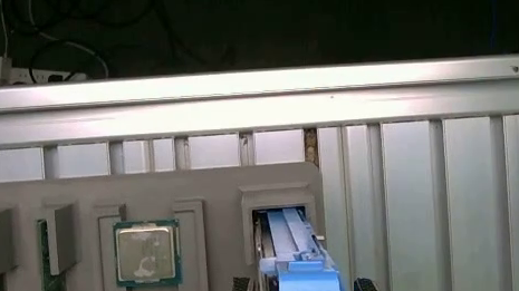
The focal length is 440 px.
### What's the CPU located at (146,252)'s width?
0.036 m

### Checking: how far is the ribbed metal table located at (483,188) from my camera right now?
0.280 m

### How far off is the ribbed metal table located at (483,188) from the grey tray located at (217,188)?
0.168 m

